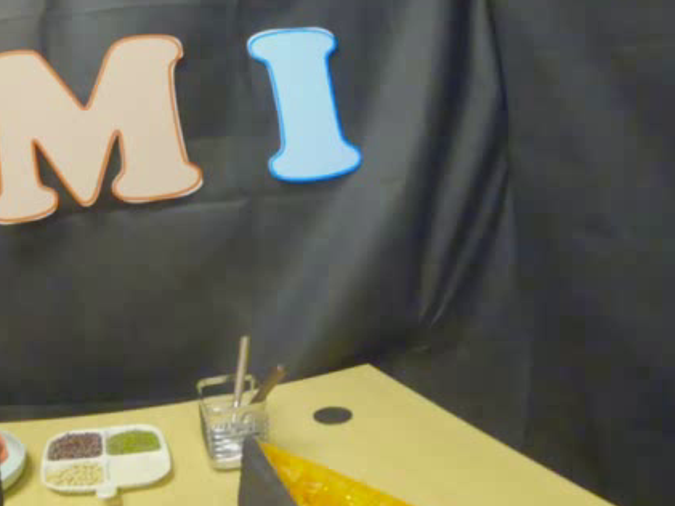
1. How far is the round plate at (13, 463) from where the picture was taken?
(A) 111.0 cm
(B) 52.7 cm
(B)
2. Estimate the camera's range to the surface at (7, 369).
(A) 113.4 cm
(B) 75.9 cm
(B)
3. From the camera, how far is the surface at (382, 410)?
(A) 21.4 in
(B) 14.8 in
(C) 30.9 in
(C)
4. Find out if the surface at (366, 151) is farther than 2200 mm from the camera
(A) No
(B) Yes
(A)
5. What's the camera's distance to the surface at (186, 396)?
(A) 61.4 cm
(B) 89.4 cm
(B)
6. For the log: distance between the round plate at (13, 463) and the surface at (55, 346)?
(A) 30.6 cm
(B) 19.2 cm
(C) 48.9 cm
(A)
